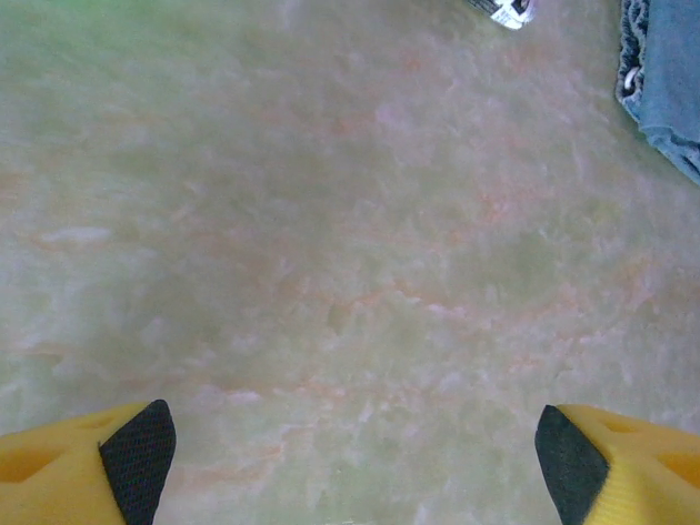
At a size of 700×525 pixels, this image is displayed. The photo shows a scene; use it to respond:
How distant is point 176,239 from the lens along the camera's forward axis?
0.245m

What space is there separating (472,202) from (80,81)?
0.280 metres

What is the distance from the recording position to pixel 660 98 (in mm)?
444

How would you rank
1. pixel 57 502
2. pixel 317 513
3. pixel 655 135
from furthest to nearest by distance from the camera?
1. pixel 655 135
2. pixel 317 513
3. pixel 57 502

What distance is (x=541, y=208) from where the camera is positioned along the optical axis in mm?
399

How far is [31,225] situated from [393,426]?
0.794ft

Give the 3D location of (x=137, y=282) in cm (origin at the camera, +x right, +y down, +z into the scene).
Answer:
(-11.4, 1.1, 23.3)

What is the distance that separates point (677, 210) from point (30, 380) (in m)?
0.640

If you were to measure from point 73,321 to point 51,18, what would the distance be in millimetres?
160

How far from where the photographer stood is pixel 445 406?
31.9 cm

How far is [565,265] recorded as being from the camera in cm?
40.4

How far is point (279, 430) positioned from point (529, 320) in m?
0.232

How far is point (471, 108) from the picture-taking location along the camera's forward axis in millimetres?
371

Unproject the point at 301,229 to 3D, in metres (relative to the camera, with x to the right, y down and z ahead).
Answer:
(-0.031, -0.021, 0.282)

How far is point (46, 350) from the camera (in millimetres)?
210

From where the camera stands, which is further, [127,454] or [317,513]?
[317,513]

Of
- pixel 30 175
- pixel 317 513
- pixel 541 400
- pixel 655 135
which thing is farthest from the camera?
pixel 655 135

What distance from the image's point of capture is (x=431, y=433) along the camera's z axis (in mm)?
310

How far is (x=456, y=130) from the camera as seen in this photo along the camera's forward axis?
14.15 inches

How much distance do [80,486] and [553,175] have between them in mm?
436

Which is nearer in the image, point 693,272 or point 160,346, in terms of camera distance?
point 160,346

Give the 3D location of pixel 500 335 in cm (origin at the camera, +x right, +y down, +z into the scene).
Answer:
(12.2, 6.0, 35.3)
